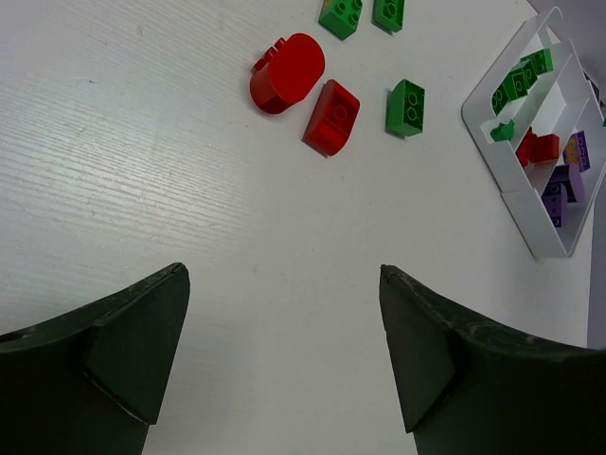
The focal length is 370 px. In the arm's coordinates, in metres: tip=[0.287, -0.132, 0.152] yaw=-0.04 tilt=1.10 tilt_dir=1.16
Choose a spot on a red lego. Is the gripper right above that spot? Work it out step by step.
Red lego: at (337, 106)
Going straight down, the gripper lands at: (176, 270)
Error right in the picture ≈ 0.126 m
Error up in the picture ≈ 0.142 m
Picture right, in the arm's axes = (cos(yaw), sin(yaw)) = (cos(-0.04), sin(-0.04)) = (0.999, -0.040)
Picture up, in the arm's axes = (-sin(yaw), cos(yaw)) = (0.040, 0.999)
Move = error right × picture right + error up × picture up = 0.126 × (0.999, -0.040) + 0.142 × (0.040, 0.999) = (0.132, 0.137) m
Goal = tip + move = (0.287, -0.132) + (0.132, 0.137) = (0.419, 0.005) m
Distance to move = √(0.132² + 0.137²) = 0.190 m
Lined up (within 0.02 m)? 0.190 ≥ 0.02, so no
